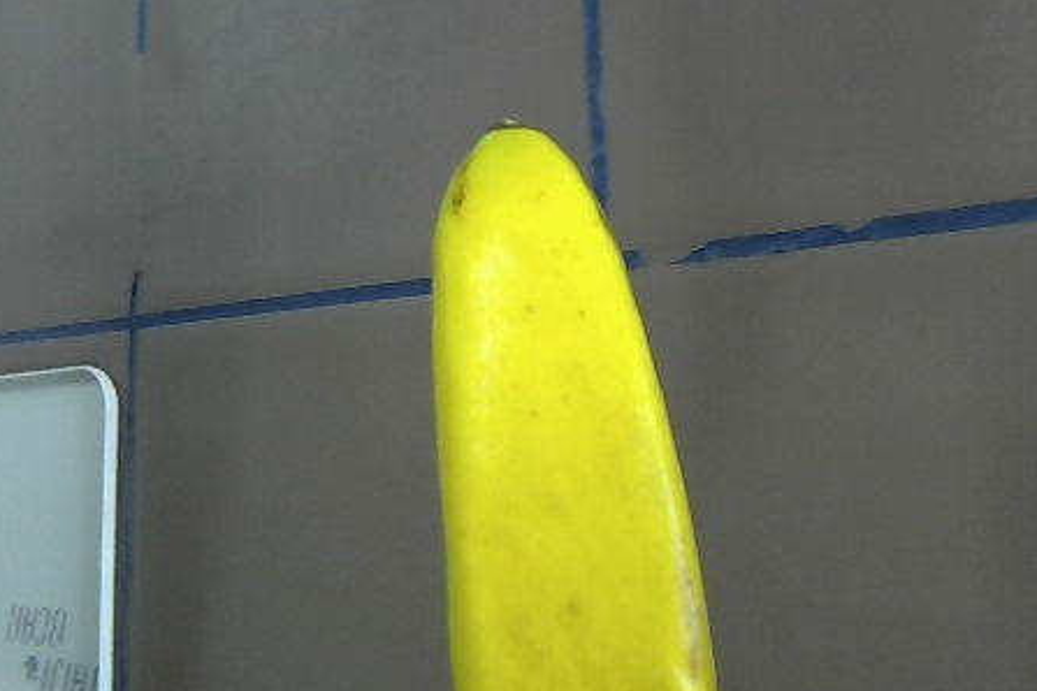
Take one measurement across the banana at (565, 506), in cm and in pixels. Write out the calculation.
Real span ~ 3.4 cm
Edges: (445, 516), (686, 498)
Span in pixels = sqrt((686 - 445)**2 + (516 - 498)**2) = 242 px
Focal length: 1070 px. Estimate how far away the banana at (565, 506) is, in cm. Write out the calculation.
Distance from the camera = focal length * real span / span in pixels = 1070 * 3.4 / 242 = 15.0 cm
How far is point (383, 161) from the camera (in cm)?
65.8
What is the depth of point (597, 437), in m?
0.151
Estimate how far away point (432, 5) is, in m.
0.647
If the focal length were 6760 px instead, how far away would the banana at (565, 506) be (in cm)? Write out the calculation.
Distance from the camera = focal length * real span / span in pixels = 6760 * 3.4 / 242 = 95.0 cm
